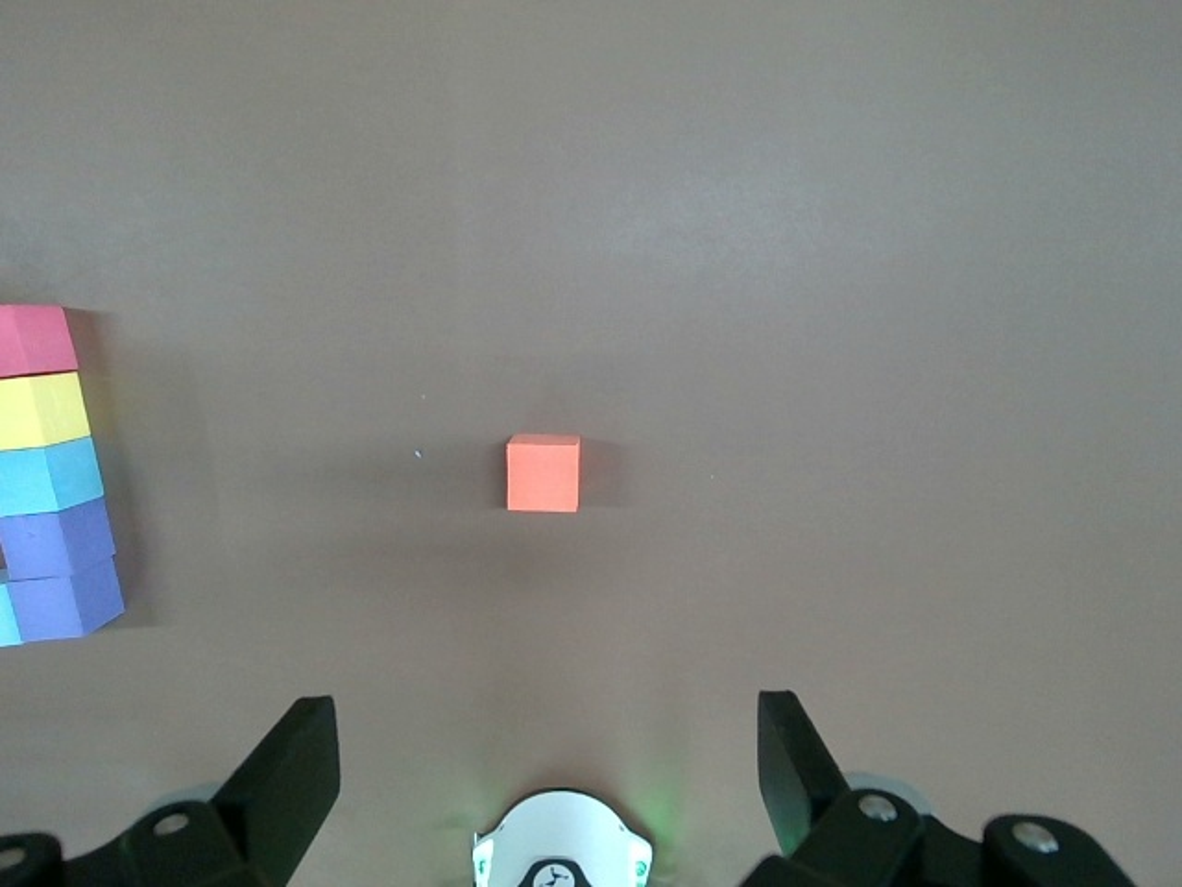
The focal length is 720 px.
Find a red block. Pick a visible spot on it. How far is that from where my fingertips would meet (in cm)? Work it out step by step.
Where the fingertips would meet: at (548, 706), depth ≈ 16.4 cm
Red block: at (34, 333), depth ≈ 62.8 cm
Ahead = object depth − fingertip depth = 62.8 − 16.4 = 46.4 cm
Right of the fingertips ≈ -48.7 cm
Down from the fingertips ≈ -16.0 cm
Straight-line distance = √(ahead² + right² + down²) = √(46.4² + (-48.7)² + (-16.0)²) = 69.1 cm
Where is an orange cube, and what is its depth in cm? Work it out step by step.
Position in the image: (543, 461)
Edges: (542, 435), (542, 510)
Size in the image = 510 − 435 = 75 px
Physical size ≈ 6.7 cm
Distance from the camera = focal length × physical size ÷ size in the image = 720 × 6.7 ÷ 75 = 64.3 cm
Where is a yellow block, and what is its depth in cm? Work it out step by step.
Position in the image: (43, 411)
Edges: (39, 375), (45, 445)
Size in the image = √((45 − 39)² + (445 − 375)²) = 70 px
Physical size ≈ 6.3 cm
Distance from the camera = focal length × physical size ÷ size in the image = 720 × 6.3 ÷ 70 = 64.8 cm
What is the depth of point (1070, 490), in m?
0.68
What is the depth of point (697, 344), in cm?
66.3
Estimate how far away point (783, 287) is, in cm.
65.3
